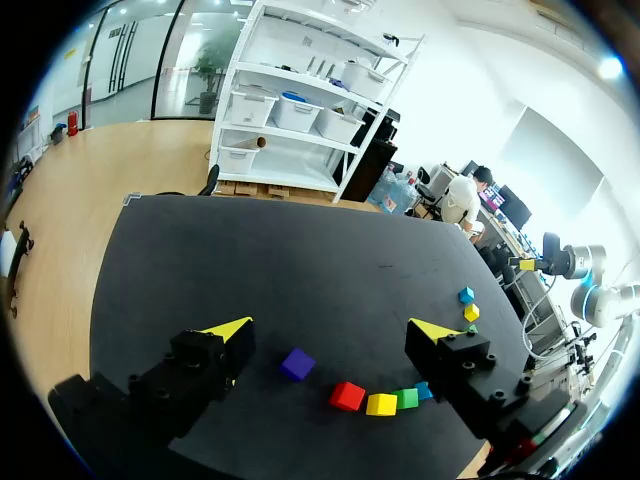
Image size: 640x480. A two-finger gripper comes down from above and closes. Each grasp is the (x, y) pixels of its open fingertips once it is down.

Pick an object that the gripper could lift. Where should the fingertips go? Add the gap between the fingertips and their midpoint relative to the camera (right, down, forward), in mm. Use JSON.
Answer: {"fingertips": [[327, 421], [364, 380]], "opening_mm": 81, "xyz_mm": [23, 204, 220]}

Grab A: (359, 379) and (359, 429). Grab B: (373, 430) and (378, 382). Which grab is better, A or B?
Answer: B

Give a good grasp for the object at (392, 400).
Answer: [[373, 420], [379, 392]]

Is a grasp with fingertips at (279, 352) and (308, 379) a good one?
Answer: Yes

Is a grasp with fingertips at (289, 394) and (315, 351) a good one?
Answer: Yes

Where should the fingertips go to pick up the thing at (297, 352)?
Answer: [[278, 353], [310, 379]]

